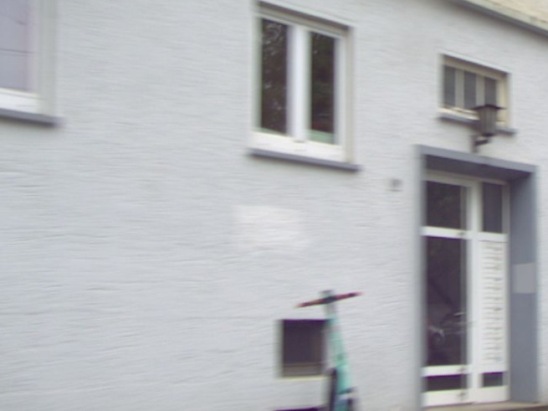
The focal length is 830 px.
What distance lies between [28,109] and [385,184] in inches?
131

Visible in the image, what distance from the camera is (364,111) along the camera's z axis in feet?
26.2

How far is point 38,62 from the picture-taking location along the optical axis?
21.3 ft

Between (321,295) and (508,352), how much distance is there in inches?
121

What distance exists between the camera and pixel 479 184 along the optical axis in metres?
10.2

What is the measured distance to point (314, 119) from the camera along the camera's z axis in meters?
8.94

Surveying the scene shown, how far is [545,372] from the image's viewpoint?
9151 mm

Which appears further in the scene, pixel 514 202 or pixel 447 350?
pixel 447 350

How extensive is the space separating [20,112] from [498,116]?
4.83m

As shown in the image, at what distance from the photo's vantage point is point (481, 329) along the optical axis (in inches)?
354

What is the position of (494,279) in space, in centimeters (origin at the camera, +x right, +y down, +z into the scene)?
(253, 81, 920)

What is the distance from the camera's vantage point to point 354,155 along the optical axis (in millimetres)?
7913

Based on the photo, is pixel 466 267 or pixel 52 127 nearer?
pixel 52 127

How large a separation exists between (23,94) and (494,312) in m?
5.46

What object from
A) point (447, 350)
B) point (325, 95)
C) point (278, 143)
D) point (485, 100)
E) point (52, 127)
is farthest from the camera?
point (447, 350)

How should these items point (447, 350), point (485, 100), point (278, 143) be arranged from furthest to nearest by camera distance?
point (447, 350) → point (485, 100) → point (278, 143)

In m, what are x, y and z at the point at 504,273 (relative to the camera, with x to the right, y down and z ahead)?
(2.66, 0.74, 9.29)

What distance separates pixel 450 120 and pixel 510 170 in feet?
3.69

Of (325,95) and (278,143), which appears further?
(325,95)

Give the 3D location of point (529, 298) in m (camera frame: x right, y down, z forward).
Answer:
(2.90, 1.00, 9.07)

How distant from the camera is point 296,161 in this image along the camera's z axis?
7.55 m

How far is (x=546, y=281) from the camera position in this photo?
30.5ft

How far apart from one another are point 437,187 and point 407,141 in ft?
8.96
